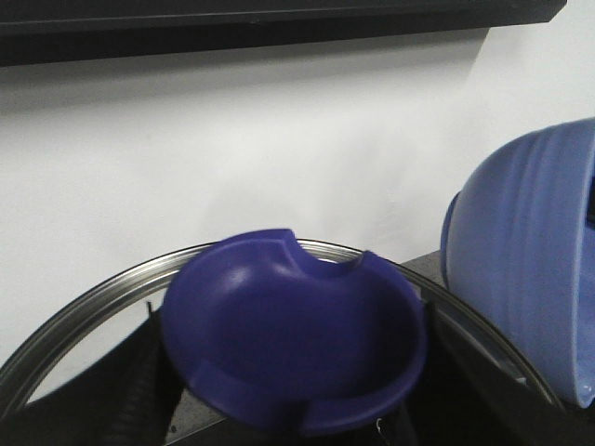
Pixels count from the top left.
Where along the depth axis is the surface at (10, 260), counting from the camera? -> Roughly 34.9 centimetres from the viewpoint.
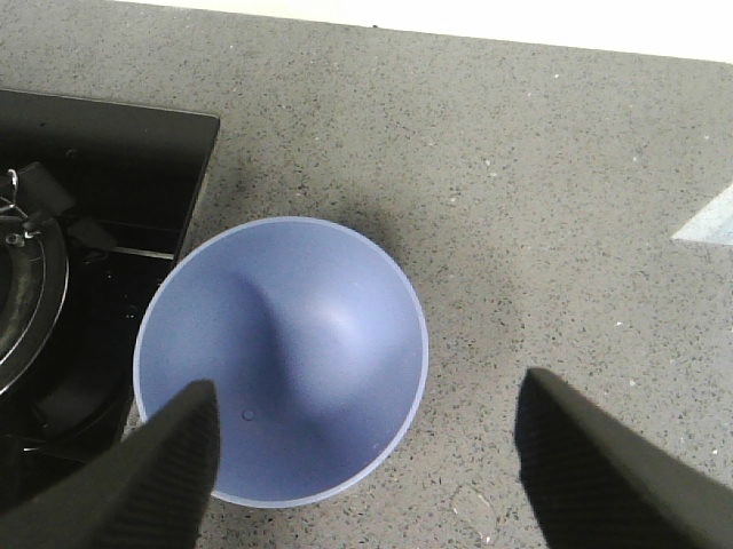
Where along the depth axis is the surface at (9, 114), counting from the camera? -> Roughly 43.5 centimetres from the viewpoint.
